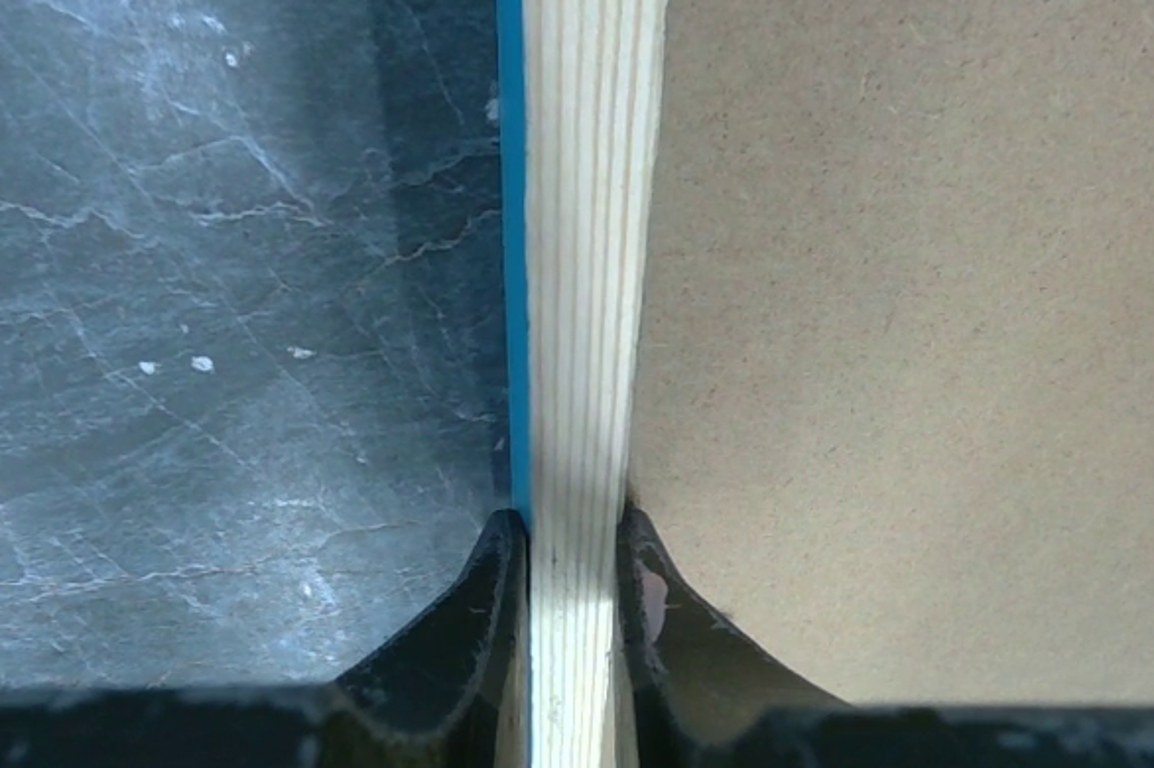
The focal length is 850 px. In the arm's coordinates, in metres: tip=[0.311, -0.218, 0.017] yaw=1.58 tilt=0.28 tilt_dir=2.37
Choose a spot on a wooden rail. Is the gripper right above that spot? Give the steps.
Wooden rail: pixel (593, 184)
Going straight down, the gripper lands at: (568, 510)
Error right in the picture ~ 0.002 m
Error up in the picture ~ 0.066 m
Picture right, in the arm's axes = (cos(yaw), sin(yaw)) = (cos(1.58), sin(1.58)) = (-0.009, 1.000)
Picture up, in the arm's axes = (-sin(yaw), cos(yaw)) = (-1.000, -0.009)
Move = error right * picture right + error up * picture up = 0.002 * (-0.009, 1.000) + 0.066 * (-1.000, -0.009) = (-0.066, 0.001) m
Goal = tip + move = (0.311, -0.218) + (-0.066, 0.001) = (0.245, -0.217) m
Distance to move = sqrt((-0.066)**2 + 0.001**2) = 0.066 m
Lined up (within 0.02 m)? 0.066 >= 0.02, so no
